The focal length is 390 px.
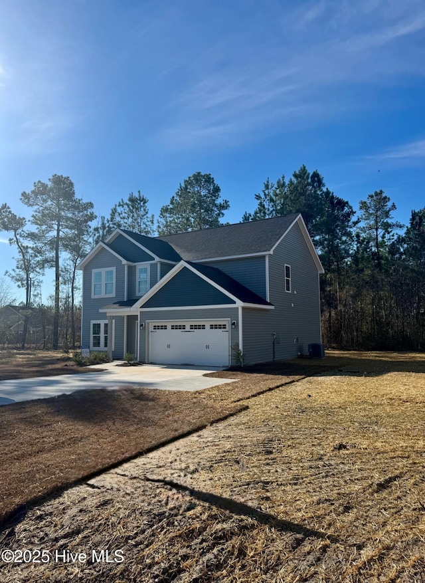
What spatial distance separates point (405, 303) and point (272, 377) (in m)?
20.9

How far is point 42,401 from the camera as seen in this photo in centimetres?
830

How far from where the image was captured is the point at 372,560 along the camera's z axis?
2.68 m

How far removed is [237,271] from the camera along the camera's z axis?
62.0 ft

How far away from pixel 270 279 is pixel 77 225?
865 inches

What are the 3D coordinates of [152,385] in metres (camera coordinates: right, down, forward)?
(-1.68, 2.61, 10.89)

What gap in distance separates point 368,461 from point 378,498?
1014 millimetres

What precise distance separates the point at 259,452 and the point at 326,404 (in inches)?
137

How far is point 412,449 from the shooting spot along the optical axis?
195 inches

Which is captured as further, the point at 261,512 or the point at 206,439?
the point at 206,439

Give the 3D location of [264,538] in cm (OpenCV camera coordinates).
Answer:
(40, 187, 297)

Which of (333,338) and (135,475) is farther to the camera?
(333,338)

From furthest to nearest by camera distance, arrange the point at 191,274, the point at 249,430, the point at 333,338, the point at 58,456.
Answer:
the point at 333,338, the point at 191,274, the point at 249,430, the point at 58,456

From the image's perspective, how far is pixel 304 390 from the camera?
9.77 meters

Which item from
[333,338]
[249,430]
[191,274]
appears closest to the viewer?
[249,430]

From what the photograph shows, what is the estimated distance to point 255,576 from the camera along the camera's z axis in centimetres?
257

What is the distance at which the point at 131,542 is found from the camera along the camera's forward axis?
2.96 m

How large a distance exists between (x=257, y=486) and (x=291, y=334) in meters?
16.8

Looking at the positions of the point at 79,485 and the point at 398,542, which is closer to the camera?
the point at 398,542

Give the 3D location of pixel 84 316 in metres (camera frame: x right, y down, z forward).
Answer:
(-7.58, 1.45, 23.03)

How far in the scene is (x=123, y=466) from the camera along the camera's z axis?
4559mm

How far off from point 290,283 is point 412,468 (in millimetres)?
16312

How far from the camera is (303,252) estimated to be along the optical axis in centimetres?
2236
